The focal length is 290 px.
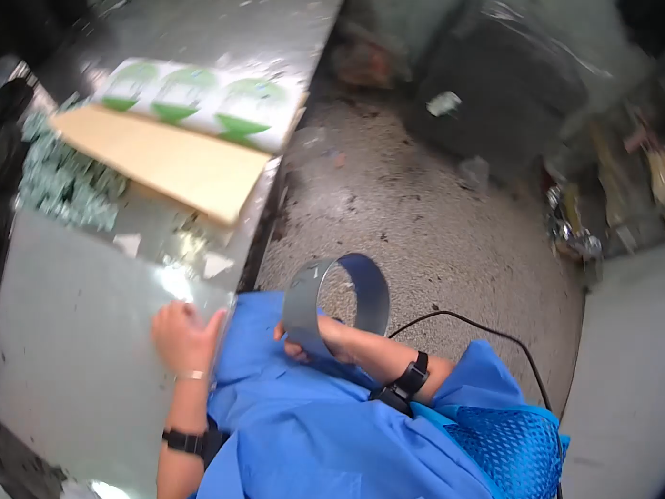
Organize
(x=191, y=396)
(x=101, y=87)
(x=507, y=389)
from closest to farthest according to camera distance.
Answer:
(x=507, y=389) < (x=191, y=396) < (x=101, y=87)

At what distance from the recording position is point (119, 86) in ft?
1.544

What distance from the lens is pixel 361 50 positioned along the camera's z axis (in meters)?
1.236

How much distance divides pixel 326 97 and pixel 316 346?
1305 mm

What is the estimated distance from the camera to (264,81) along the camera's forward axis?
54.7 cm

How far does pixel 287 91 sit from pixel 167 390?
63.8cm

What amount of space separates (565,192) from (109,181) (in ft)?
7.865

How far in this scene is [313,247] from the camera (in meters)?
1.220

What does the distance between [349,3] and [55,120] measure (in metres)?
1.447

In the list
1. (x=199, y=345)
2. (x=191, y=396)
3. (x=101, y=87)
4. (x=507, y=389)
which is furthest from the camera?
(x=101, y=87)

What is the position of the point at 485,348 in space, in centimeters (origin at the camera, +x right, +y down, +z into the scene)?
(20.1, 12.7, 32.5)

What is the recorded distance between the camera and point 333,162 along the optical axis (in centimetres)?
128.2

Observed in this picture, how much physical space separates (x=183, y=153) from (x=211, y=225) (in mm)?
152

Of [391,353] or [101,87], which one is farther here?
[101,87]

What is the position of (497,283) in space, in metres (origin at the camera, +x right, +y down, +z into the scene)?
(0.902, 0.191, 1.399)

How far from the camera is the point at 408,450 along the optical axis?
178 mm

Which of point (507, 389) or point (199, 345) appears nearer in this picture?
point (507, 389)

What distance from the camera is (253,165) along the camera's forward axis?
51.1 centimetres

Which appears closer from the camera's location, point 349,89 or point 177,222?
point 177,222

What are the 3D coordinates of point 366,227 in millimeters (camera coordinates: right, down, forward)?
(151, -97, 1292)

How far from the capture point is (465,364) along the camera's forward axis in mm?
335

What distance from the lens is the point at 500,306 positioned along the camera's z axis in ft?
4.515

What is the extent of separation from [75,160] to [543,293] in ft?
7.332
